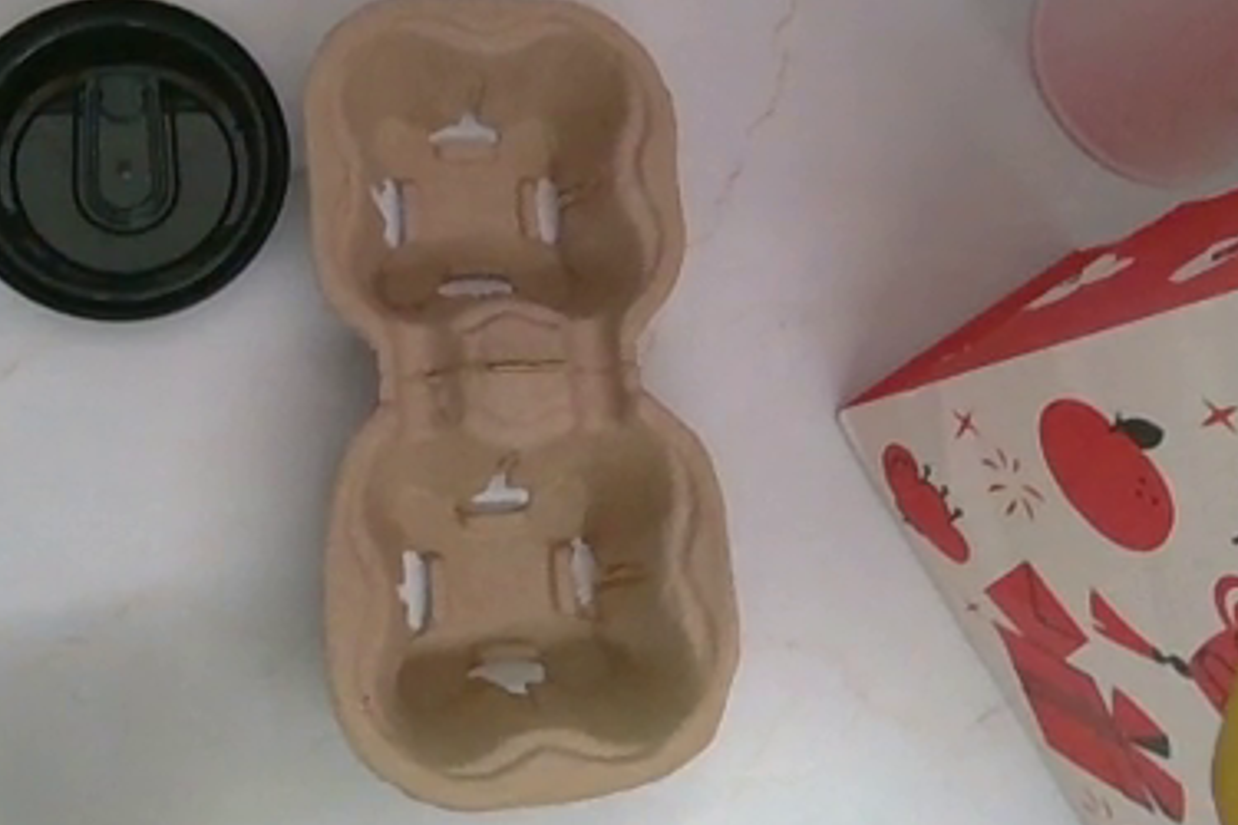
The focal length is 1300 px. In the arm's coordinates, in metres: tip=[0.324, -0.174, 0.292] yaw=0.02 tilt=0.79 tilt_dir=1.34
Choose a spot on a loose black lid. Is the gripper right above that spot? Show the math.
Loose black lid: pixel (117, 156)
Going straight down, the gripper lands at: (324, 684)
Error right in the picture ≈ -0.062 m
Error up in the picture ≈ 0.141 m
Picture right, in the arm's axes = (cos(yaw), sin(yaw)) = (cos(0.02), sin(0.02)) = (1.000, 0.020)
Picture up, in the arm's axes = (-sin(yaw), cos(yaw)) = (-0.020, 1.000)
Move = error right × picture right + error up × picture up = -0.062 × (1.000, 0.020) + 0.141 × (-0.020, 1.000) = (-0.065, 0.140) m
Goal = tip + move = (0.324, -0.174) + (-0.065, 0.140) = (0.259, -0.034) m
Distance to move = √((-0.065)² + 0.140²) = 0.154 m
Lined up (within 0.02 m)? 0.154 ≥ 0.02, so no
